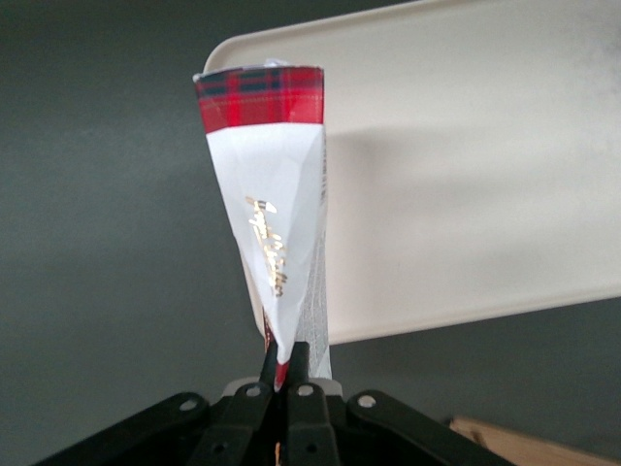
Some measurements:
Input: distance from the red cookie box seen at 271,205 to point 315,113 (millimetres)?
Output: 33 mm.
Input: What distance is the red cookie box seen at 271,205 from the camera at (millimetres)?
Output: 122 mm.
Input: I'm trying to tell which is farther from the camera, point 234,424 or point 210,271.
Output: Point 210,271.
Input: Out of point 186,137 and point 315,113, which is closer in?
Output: Point 315,113.
